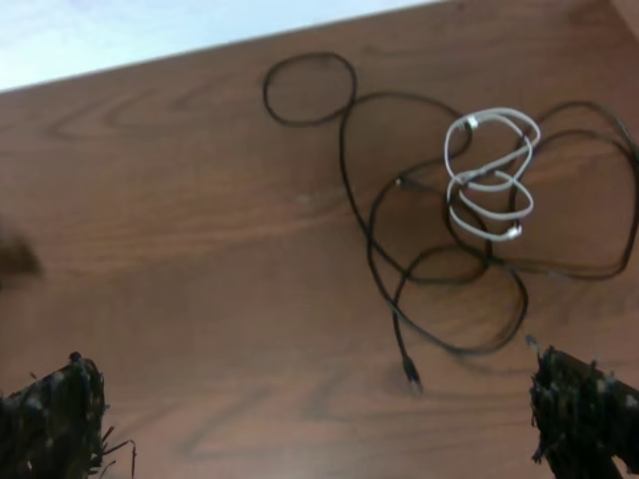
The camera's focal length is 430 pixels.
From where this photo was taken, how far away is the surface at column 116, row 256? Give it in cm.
55.1cm.
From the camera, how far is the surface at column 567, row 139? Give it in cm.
57.9cm.
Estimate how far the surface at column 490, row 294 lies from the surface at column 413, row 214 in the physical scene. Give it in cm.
13.2cm.
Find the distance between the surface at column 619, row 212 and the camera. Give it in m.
0.532m.
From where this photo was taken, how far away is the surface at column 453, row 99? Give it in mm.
618mm.
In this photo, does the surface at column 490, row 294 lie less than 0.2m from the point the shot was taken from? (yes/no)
No.
